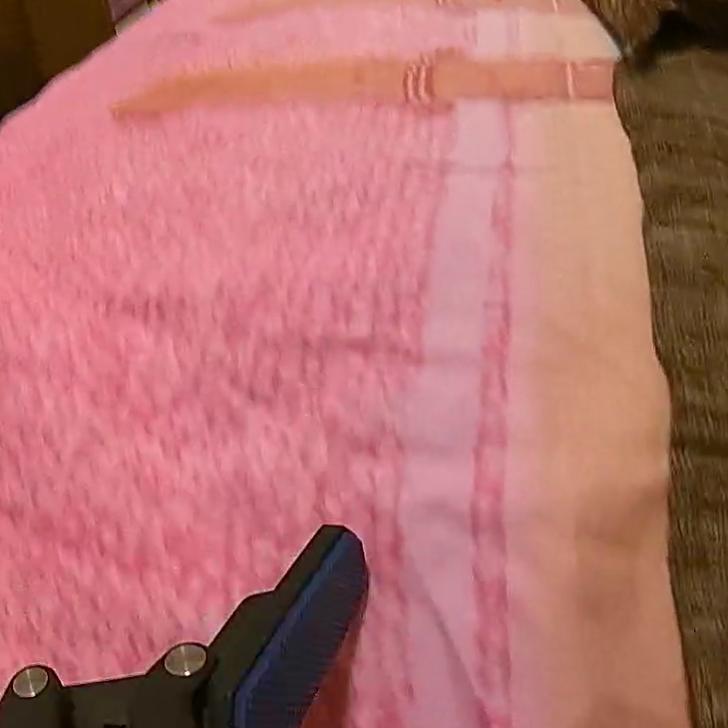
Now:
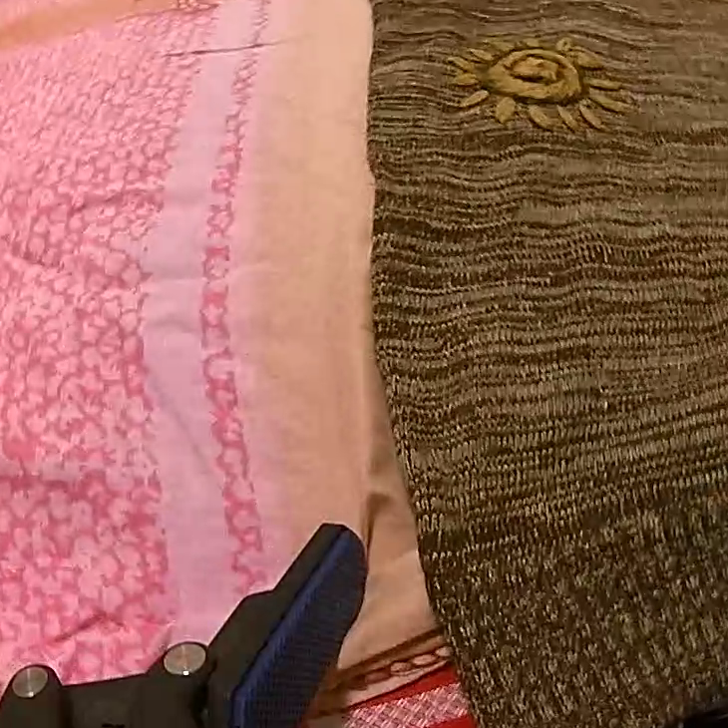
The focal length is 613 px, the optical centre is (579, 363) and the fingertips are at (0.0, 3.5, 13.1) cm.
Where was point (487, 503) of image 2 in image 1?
out of view
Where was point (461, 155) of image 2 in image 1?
out of view
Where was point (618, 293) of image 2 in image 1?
out of view
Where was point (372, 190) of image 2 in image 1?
[666, 391]
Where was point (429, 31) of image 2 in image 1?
[701, 186]
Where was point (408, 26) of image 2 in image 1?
[679, 177]
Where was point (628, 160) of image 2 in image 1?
out of view
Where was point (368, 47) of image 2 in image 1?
[636, 196]
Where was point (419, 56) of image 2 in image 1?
[698, 221]
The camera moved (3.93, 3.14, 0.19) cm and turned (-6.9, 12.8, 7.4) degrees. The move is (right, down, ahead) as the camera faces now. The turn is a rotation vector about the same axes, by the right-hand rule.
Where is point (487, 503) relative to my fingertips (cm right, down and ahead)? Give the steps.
Match in image 1: out of view, so can't triangulate
Depth by eye ≈ 11.0 cm
Right of the camera = (x - centre x) · depth / focal length = (487 - 579) · 11.0 / 613 = -1.7 cm
Down from the camera = (y - centre y) · depth / focal length = (503 - 363) · 11.0 / 613 = 2.5 cm
From the fingertips = (right, down, depth) - fingertips = (-1.7, 2.5, 11.0) - (0.0, 3.5, 13.1) = (-1.7, -1.0, -2.1) cm
Would closing now pinch that exact spot? maybe
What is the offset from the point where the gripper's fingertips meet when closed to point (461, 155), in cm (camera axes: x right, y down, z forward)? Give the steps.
Match in image 1: out of view, so can't triangulate
Depth by eye ≈ 15.3 cm
Right of the camera ≈ -3.1 cm
Down from the camera ≈ -5.5 cm
From the fingertips = (right, down, depth) - fingertips = (-3.1, -5.5, 15.3) - (0.0, 3.5, 13.1) = (-3.1, -9.0, 2.2) cm
Would closing now pinch that exact spot? no
